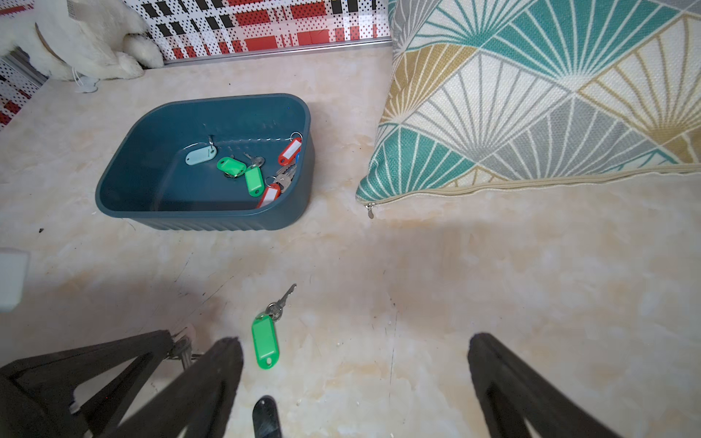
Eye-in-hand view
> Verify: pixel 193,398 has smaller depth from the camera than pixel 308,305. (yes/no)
yes
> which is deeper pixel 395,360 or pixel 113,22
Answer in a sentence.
Pixel 113,22 is the more distant one.
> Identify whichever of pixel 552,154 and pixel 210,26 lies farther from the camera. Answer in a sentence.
Pixel 210,26 is deeper.
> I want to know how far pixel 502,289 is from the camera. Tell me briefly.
Estimated at 246 millimetres.
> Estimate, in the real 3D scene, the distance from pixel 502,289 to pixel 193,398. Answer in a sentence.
I get 263 millimetres.
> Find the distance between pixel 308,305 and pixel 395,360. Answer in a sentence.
They're about 100 millimetres apart.
